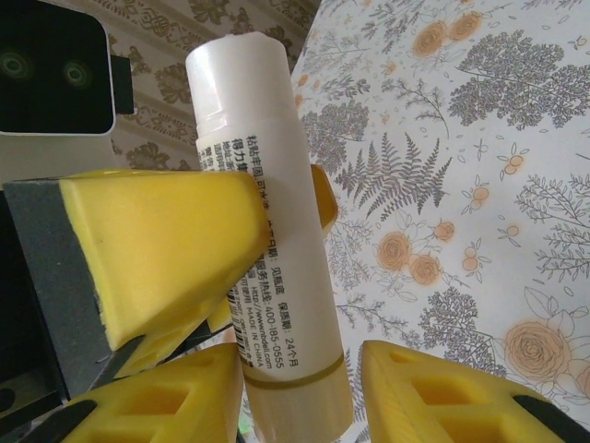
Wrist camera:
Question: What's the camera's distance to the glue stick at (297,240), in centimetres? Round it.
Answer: 8

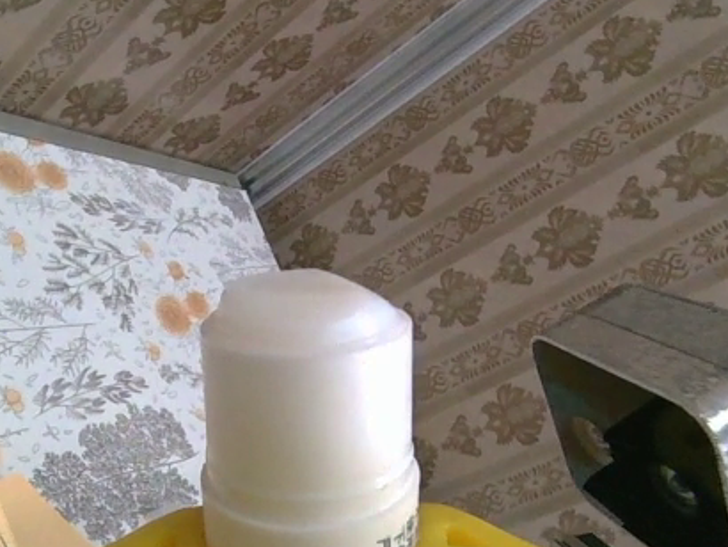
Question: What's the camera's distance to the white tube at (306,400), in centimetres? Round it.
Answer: 7

